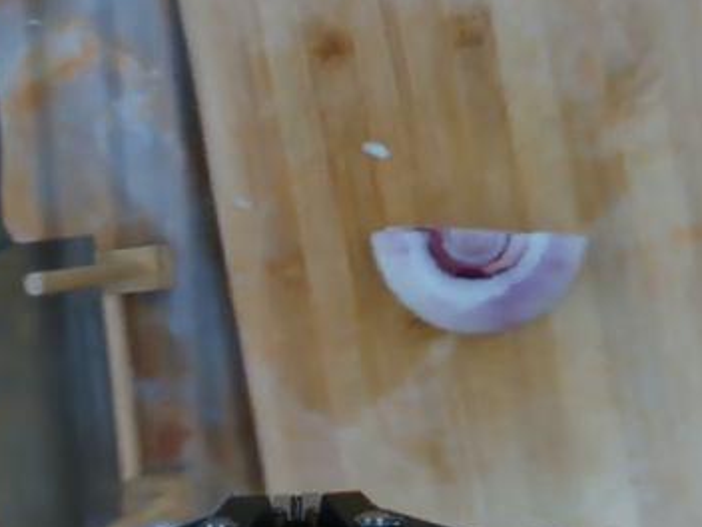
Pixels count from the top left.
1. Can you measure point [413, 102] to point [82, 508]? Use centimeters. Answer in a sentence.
It comes to 24.5 cm.
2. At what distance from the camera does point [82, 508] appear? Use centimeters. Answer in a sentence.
The camera is 42.5 cm from point [82, 508].
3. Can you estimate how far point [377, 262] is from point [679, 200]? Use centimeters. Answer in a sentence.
The distance is about 12.7 cm.
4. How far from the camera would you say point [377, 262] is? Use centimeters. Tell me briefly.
Roughly 40.4 cm from the viewpoint.
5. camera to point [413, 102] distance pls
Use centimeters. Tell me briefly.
About 40.0 cm.
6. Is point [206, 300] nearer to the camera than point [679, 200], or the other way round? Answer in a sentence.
The closer one is point [679, 200].
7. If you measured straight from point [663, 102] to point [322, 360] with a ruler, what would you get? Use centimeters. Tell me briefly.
Approximately 18.2 cm.
